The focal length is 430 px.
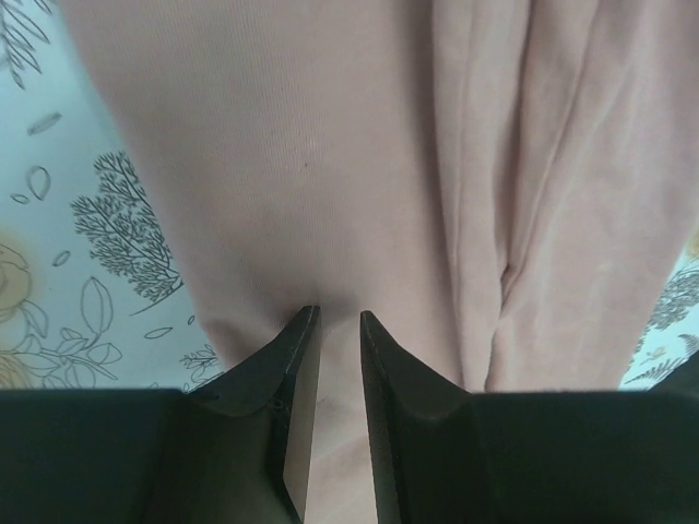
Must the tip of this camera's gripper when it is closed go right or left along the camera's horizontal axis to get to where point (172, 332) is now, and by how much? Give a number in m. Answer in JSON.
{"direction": "left", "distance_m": 0.054}

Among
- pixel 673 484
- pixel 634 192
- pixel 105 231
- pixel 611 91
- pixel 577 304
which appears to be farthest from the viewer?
pixel 577 304

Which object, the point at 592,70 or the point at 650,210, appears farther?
the point at 650,210

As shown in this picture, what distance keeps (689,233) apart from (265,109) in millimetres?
210

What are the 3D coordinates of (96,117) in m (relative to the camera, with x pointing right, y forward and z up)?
(-0.059, 0.102, 0.036)

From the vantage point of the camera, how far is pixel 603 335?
21.6 centimetres

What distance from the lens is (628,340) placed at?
22.3 centimetres

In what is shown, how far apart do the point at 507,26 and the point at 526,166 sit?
47 mm

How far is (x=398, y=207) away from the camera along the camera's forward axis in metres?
0.147

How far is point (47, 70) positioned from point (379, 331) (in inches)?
3.97

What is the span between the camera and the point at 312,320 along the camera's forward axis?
0.431 ft

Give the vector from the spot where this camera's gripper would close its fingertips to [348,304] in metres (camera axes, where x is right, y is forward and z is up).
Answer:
(0.004, 0.011, 0.004)

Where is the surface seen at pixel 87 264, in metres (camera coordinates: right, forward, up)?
(-0.072, 0.120, 0.000)

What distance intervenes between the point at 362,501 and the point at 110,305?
17.1cm

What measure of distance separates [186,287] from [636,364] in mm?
273

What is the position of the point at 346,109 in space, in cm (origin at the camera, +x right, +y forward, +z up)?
(0.2, 12.3, 4.5)

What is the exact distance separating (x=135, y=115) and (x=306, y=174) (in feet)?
0.158

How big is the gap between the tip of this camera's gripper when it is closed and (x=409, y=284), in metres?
0.034

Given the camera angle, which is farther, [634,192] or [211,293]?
[634,192]

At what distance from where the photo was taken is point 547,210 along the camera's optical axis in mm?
161

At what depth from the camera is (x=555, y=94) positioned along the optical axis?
0.138m

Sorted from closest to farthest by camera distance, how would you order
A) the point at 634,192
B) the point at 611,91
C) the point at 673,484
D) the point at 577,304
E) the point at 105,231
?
the point at 673,484 → the point at 105,231 → the point at 611,91 → the point at 634,192 → the point at 577,304

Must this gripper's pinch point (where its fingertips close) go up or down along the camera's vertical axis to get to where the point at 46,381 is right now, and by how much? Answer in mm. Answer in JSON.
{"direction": "down", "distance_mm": 19}

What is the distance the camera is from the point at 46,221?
111 millimetres

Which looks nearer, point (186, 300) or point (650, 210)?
point (186, 300)

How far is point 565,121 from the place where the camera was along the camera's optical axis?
14.4cm

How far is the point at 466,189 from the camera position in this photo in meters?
0.148
